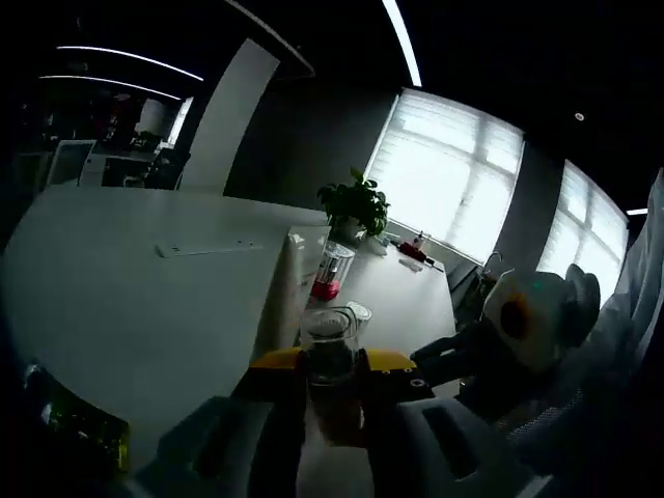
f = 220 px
1. From the camera, how far is the surface at (387, 366)?
A. 17.9 cm
B. 8.2 cm
C. 3.7 cm
B.
2. So how far is the surface at (237, 118) from the surface at (154, 195)?
A. 231.6 cm
B. 135.3 cm
A.
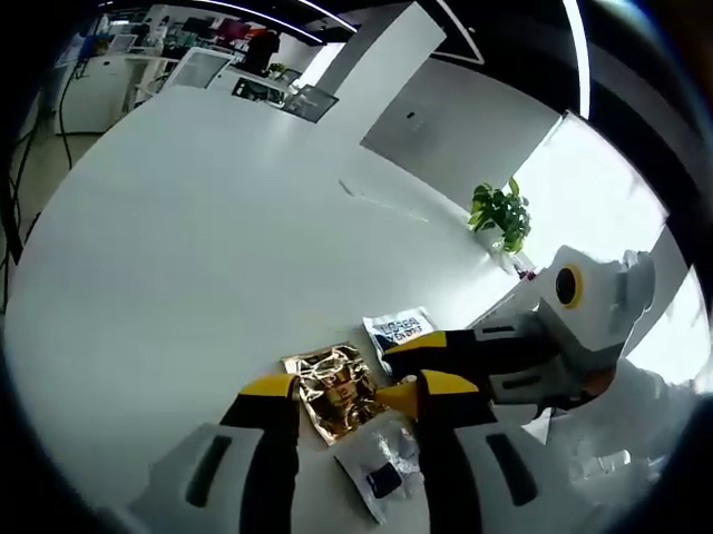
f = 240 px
3. From the camera, how far is the surface at (326, 364)?
A. 3.4 cm
B. 7.2 cm
C. 15.4 cm
D. 1.6 cm
C.
4. So how far is the surface at (453, 130) from the surface at (477, 240)?
A. 434.3 cm
B. 231.2 cm
B.
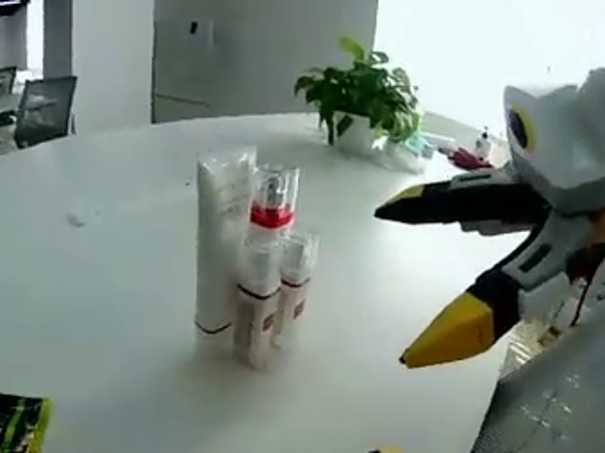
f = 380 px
5. From the camera, how far is the surface at (350, 314)?
A. 42.2 cm
B. 24.9 cm
C. 14.7 cm
D. 8.7 cm
A.
6. So how far is the surface at (132, 298) from the surface at (432, 346)?
A. 57.3 cm
B. 17.8 cm
C. 32.0 cm
D. 9.9 cm
C.
